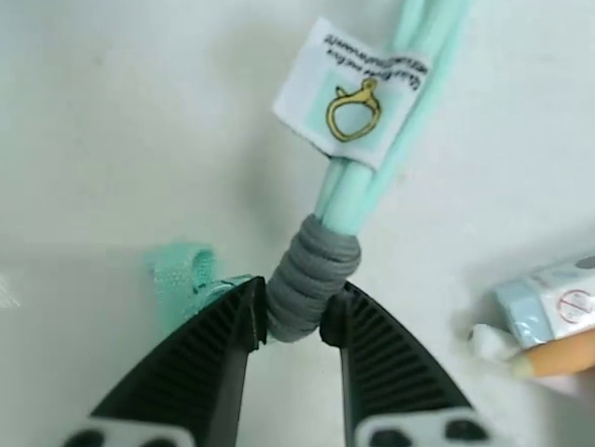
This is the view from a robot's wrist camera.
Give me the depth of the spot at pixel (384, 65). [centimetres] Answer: I'd estimate 11 cm.
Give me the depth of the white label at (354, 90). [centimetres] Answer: I'd estimate 12 cm.
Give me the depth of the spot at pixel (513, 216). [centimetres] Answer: I'd estimate 15 cm.
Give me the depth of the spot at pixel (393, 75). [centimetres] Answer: I'd estimate 11 cm.
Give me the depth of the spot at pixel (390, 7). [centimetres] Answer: I'd estimate 15 cm.
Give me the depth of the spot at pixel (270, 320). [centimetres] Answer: I'd estimate 13 cm.
